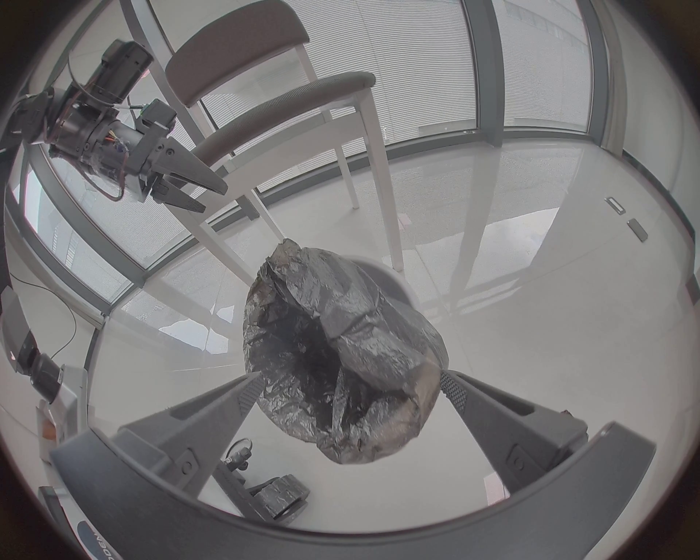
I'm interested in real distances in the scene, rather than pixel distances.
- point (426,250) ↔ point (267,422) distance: 633 mm
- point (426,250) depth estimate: 528 mm
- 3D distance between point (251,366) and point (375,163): 358 mm
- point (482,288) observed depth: 410 mm
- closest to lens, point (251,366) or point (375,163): point (251,366)
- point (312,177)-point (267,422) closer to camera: point (267,422)
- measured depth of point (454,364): 346 mm
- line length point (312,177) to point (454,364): 1033 mm
